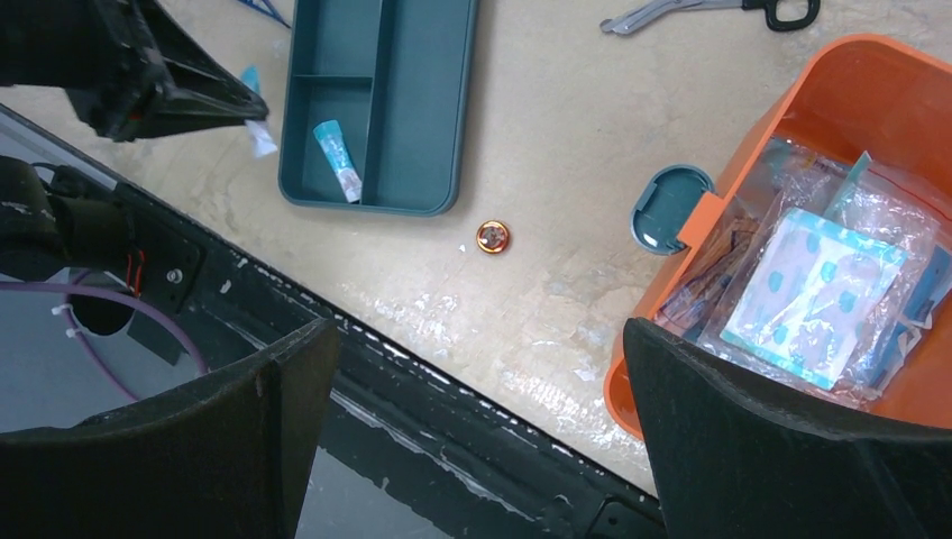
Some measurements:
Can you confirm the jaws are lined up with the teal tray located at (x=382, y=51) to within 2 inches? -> nope
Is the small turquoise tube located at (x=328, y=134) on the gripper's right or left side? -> left
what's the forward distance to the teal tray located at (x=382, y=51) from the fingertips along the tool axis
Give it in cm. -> 30.7
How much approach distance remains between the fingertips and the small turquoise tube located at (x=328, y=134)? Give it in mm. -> 276
